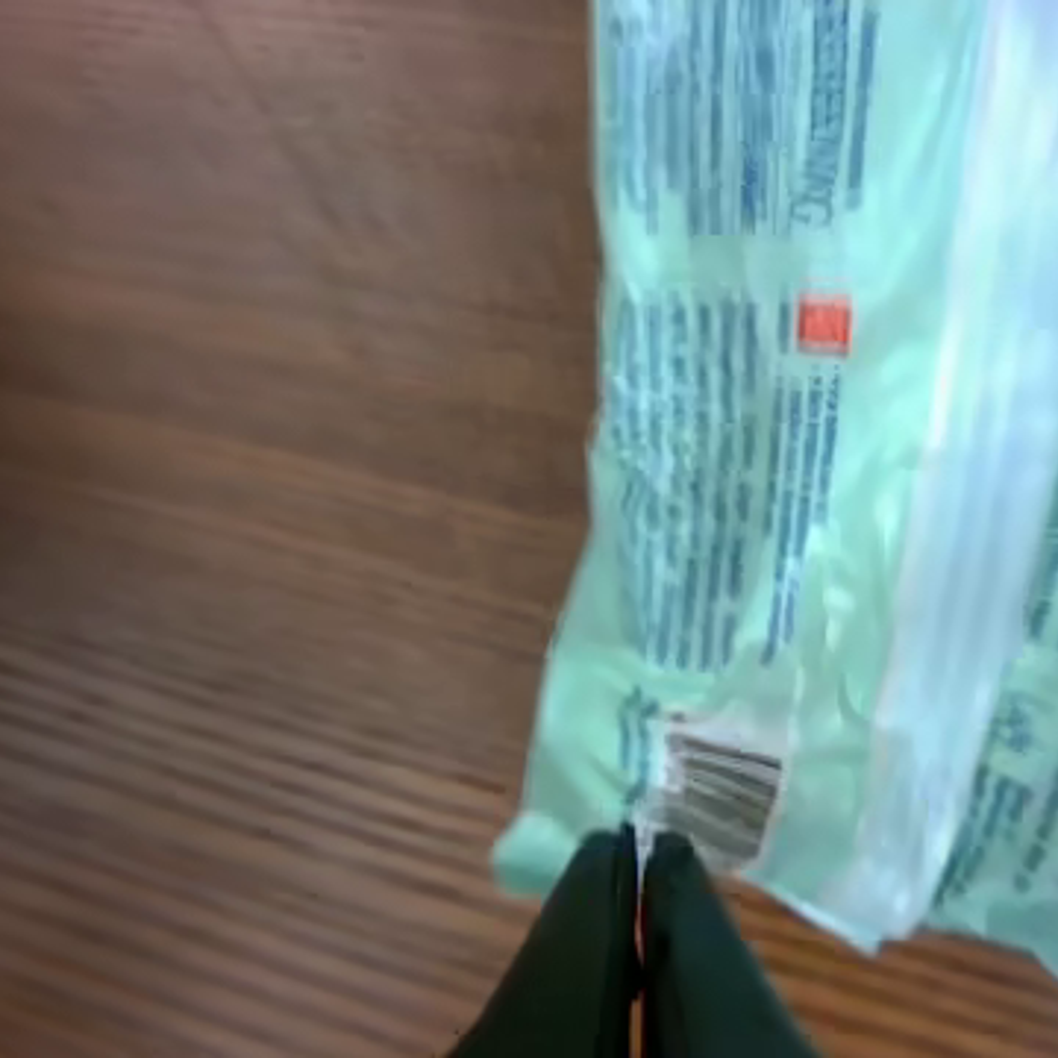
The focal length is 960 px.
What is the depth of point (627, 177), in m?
0.10
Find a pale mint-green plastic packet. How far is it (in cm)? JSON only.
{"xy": [844, 304], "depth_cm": 9.7}
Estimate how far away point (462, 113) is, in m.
0.13
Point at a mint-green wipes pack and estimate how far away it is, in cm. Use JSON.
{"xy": [994, 221], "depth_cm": 9.0}
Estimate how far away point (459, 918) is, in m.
0.16
